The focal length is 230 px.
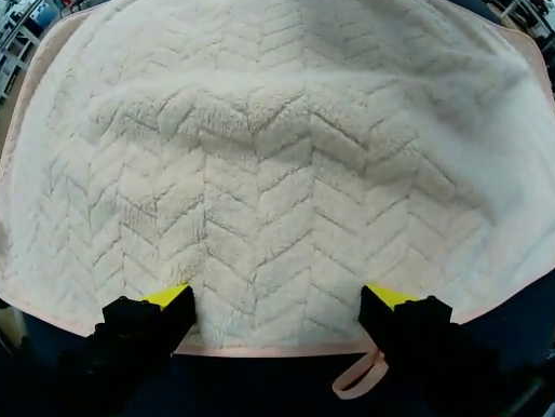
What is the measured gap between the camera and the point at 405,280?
4.03 inches

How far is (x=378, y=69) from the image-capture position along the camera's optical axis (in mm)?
110

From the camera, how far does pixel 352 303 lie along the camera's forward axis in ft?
0.333

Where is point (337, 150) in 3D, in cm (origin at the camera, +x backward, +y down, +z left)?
(-10.5, -2.8, -2.9)

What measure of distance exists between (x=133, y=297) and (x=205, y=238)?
0.182 feet

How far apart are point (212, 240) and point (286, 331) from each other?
2.23 inches

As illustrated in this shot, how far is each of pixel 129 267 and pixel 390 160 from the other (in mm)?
146

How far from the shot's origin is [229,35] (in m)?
0.112

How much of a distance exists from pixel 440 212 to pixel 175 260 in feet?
0.467

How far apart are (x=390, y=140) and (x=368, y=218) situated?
0.136 ft

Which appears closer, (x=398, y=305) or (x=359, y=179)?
(x=398, y=305)

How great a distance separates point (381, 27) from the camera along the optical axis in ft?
0.369

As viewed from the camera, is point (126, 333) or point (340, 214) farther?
point (340, 214)

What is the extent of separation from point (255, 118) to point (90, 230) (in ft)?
0.373

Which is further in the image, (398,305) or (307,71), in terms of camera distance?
(307,71)

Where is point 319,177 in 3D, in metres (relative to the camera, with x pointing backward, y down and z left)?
(-0.106, -0.014, -0.020)

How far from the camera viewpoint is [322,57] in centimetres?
11.0

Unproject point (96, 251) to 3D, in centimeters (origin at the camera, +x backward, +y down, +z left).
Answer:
(-9.9, 2.6, 10.3)

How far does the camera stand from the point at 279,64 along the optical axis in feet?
0.358

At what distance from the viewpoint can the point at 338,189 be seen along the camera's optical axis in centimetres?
10.6

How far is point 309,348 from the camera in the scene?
99 millimetres
